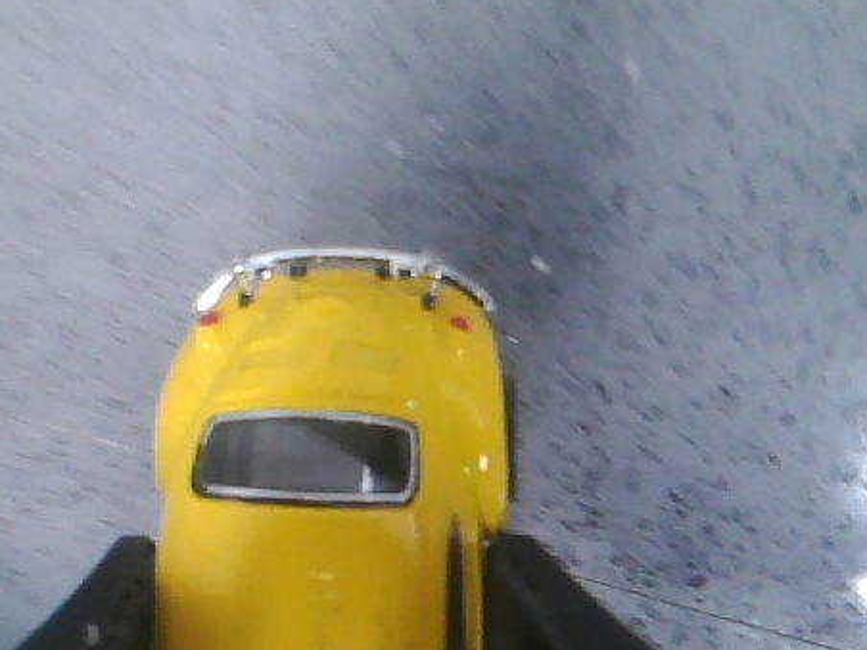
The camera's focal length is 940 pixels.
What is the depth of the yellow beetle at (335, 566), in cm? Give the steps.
Actual size ≈ 3.7 cm
Opposite edges: (159, 565), (483, 568)
Size in pixels = √((483 - 159)² + (568 - 565)²) = 324 px
Distance = focal length × actual size / size in pixels = 940 × 3.7 / 324 = 10.7 cm
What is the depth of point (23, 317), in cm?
25.8
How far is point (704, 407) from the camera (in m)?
0.199
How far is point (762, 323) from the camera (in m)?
0.194
